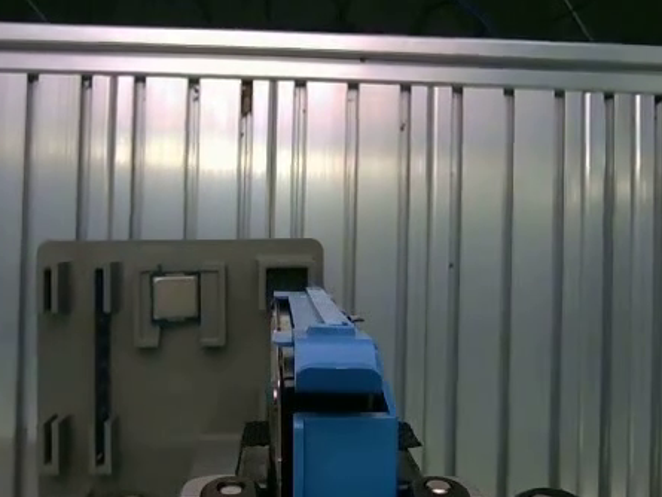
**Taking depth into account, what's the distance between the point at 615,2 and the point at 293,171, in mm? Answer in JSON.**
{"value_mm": 1238}

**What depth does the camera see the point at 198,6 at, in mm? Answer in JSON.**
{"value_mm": 1242}

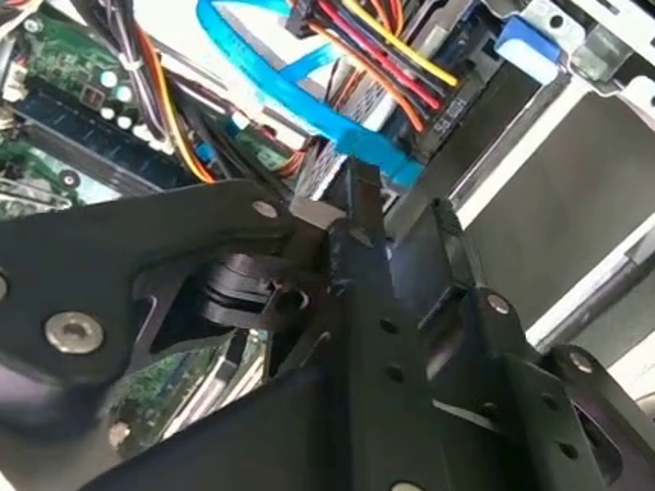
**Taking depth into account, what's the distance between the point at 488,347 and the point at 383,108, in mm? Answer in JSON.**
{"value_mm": 93}

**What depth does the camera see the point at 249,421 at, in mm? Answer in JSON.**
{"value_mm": 73}

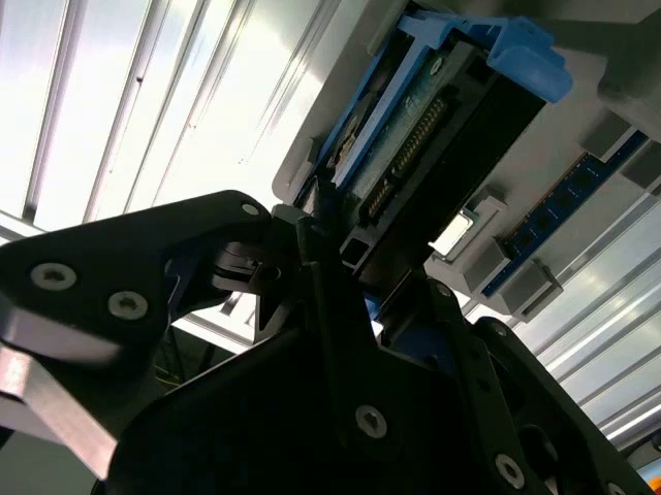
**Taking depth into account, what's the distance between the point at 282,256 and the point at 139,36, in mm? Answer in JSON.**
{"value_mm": 198}

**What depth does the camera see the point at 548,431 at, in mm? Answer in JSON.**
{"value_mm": 92}

